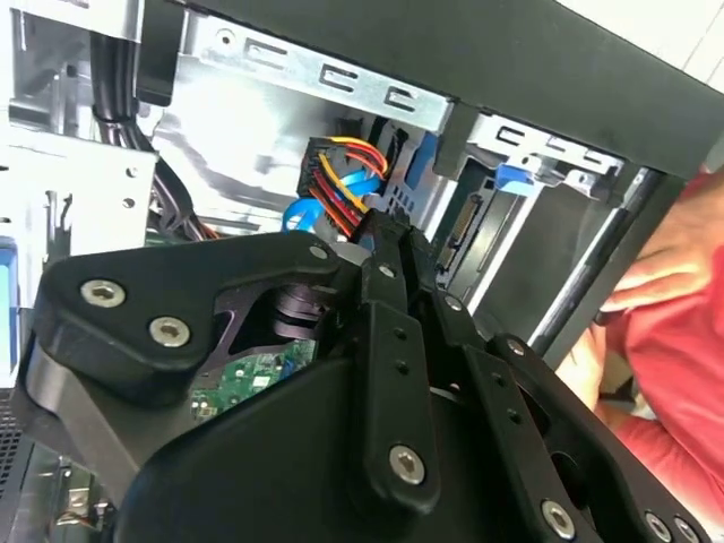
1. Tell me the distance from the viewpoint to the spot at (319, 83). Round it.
0.13 m.
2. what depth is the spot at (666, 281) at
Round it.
0.44 m.
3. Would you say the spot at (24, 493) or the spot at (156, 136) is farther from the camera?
The spot at (156, 136).
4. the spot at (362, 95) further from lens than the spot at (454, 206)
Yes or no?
No.
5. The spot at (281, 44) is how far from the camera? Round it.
0.12 m.
